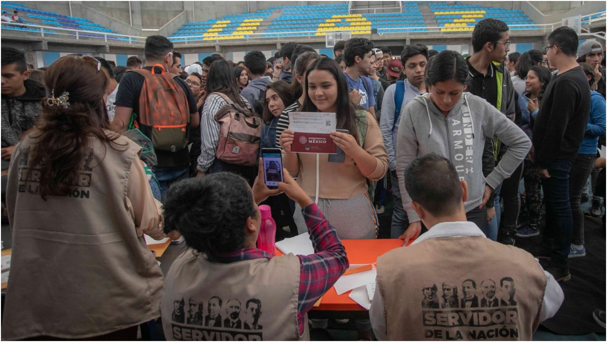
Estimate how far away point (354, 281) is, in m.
1.533
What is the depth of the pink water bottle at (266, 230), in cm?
161.3
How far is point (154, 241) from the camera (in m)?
1.978
